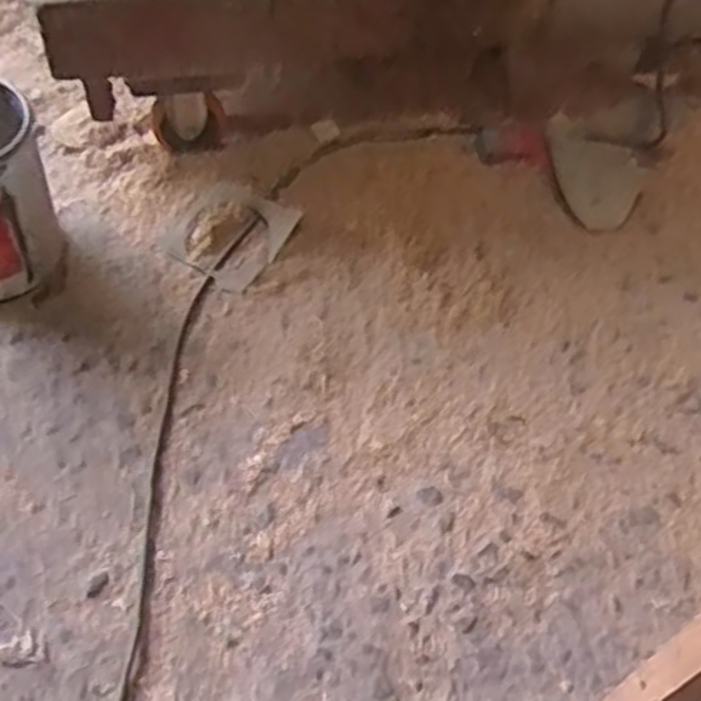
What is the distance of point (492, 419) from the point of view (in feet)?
3.267

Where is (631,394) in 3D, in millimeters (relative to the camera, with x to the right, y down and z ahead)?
(339, 53, 1028)

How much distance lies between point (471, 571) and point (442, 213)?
49.9 cm

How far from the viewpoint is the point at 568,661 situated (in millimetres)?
838

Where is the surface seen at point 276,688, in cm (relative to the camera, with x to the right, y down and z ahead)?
(-7.1, 32.5, 80.3)

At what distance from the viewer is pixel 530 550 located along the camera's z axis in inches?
35.57

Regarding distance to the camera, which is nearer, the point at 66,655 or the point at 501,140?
the point at 66,655

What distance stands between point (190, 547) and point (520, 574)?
0.347 meters

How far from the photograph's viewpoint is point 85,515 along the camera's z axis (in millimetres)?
903

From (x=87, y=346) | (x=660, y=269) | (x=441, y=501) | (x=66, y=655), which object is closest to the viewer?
(x=66, y=655)

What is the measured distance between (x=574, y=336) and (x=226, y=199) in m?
0.496

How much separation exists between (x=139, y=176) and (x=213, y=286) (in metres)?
0.236

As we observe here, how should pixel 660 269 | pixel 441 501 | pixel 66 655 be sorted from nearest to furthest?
pixel 66 655 < pixel 441 501 < pixel 660 269

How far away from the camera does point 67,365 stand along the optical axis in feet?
3.362

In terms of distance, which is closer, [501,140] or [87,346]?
[87,346]

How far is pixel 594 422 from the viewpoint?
1.004 m

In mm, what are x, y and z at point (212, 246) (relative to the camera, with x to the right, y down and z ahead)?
(-180, -134, 1134)

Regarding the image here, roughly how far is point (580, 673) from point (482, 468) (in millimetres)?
241

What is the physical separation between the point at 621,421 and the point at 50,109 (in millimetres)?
926

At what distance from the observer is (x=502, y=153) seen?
1.231m

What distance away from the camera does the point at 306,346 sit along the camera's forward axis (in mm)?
1040

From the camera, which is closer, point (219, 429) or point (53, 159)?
point (219, 429)

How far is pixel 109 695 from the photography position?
79.4 cm
